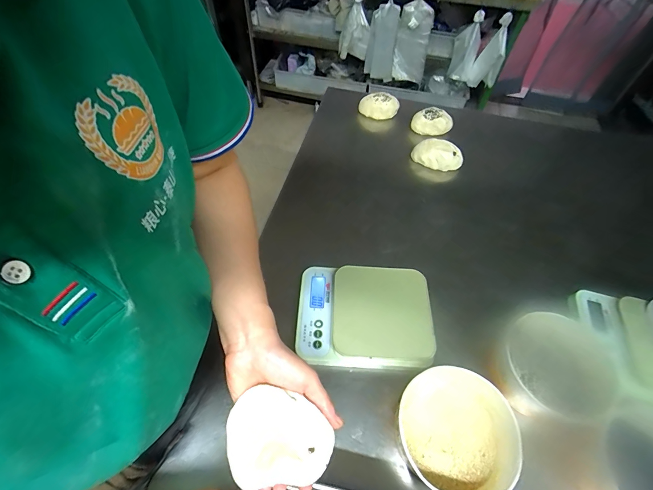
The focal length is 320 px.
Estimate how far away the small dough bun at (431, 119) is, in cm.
73.9
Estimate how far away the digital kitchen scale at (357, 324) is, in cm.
47.0
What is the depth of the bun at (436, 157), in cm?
67.8
